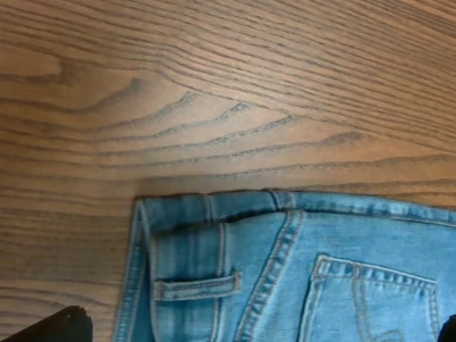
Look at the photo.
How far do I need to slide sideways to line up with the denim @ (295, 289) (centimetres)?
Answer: 1.9 cm to the right
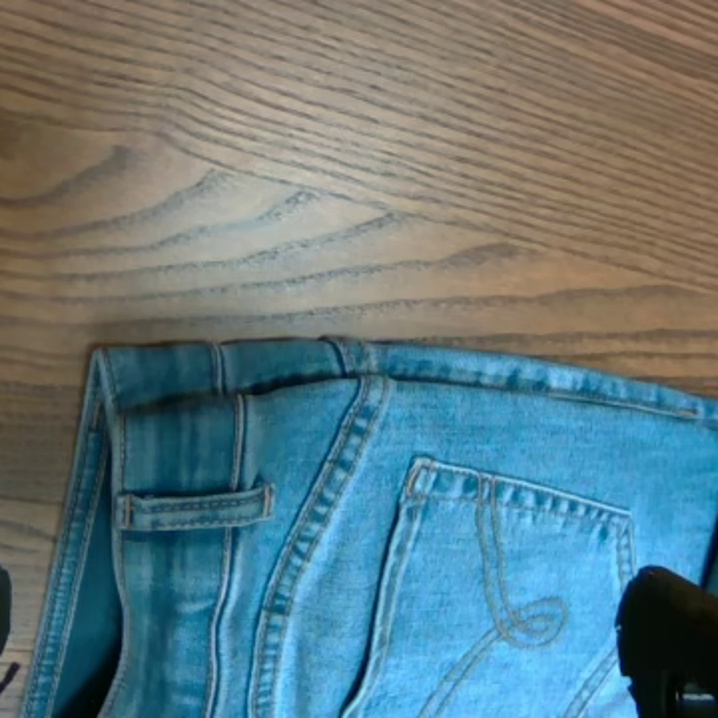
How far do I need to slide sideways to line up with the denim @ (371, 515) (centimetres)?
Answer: 1.9 cm to the right
